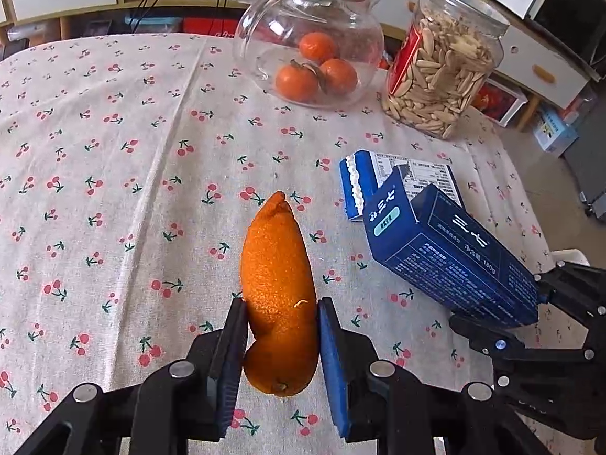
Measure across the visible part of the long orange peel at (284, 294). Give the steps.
Physical span ≈ 2.6 cm
Edges: (242, 296), (315, 293)
Apparent span = √((315 − 242)² + (296 − 293)²) = 73 px
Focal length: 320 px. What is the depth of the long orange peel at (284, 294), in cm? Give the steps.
Depth = focal length × physical span / apparent span = 320 × 2.6 / 73 = 11.4 cm
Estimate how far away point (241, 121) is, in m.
0.27
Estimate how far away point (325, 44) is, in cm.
24.4
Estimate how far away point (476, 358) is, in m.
0.20
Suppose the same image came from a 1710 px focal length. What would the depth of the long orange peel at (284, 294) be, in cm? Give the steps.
Depth = focal length × physical span / apparent span = 1710 × 2.6 / 73 = 60.9 cm
